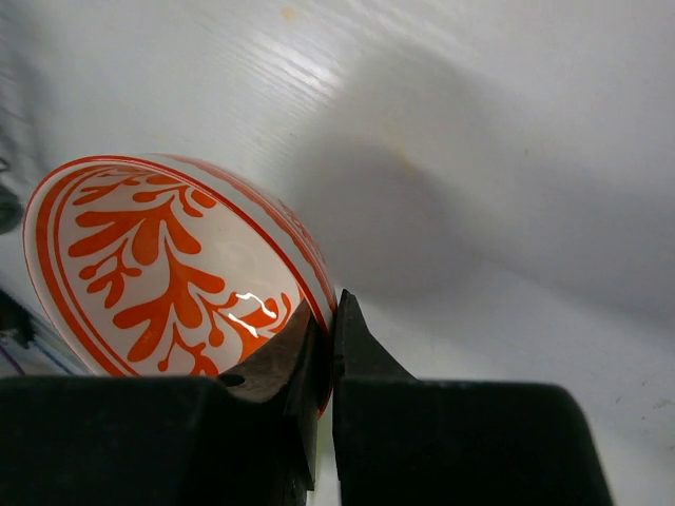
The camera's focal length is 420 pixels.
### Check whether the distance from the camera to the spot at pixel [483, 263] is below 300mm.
Yes

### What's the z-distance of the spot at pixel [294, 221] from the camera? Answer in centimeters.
13.2cm

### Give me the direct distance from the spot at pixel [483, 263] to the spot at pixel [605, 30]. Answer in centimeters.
8.5cm

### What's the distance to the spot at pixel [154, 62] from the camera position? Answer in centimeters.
19.6cm

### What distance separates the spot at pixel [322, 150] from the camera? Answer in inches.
6.9in

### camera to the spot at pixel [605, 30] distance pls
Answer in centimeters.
11.2cm

